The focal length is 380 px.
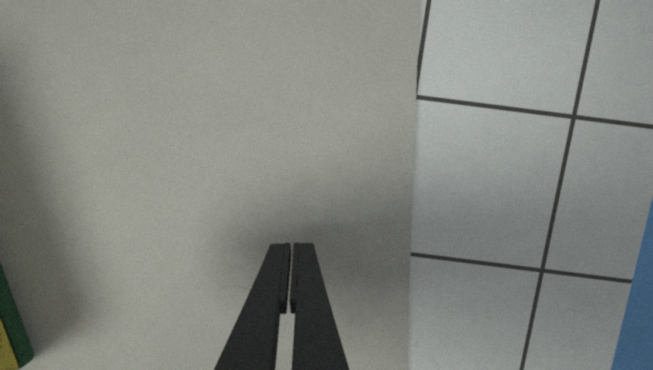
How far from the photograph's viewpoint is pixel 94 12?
0.119 meters

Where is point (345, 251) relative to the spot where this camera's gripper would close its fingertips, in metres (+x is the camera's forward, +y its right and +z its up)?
(0.011, 0.017, -0.003)

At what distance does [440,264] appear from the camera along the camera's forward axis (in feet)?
0.426

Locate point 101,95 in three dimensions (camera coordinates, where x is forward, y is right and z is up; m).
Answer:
(0.122, -0.072, 0.029)

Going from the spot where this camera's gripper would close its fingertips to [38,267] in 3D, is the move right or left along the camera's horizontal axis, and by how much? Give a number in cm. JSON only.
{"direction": "left", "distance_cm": 8.7}

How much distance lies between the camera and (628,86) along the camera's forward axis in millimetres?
121

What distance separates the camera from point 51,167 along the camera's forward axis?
4.95 inches

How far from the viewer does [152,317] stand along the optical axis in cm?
13.2

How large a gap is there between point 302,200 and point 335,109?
1.23 inches

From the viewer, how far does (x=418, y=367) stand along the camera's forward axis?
13.5cm

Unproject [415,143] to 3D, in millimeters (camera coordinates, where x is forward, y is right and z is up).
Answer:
(125, 29, 13)

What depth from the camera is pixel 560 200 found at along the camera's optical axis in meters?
0.126

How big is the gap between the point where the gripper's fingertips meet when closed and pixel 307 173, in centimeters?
2.5

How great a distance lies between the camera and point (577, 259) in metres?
0.129

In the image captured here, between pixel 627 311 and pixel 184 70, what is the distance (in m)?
1.165

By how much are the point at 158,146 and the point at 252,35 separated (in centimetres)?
4.6

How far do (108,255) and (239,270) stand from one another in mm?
44

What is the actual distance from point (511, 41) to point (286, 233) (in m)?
0.094

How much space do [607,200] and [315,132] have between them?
0.098 metres

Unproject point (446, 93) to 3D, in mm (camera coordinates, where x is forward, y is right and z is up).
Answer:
(122, 38, 29)

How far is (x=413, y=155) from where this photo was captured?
0.406 feet
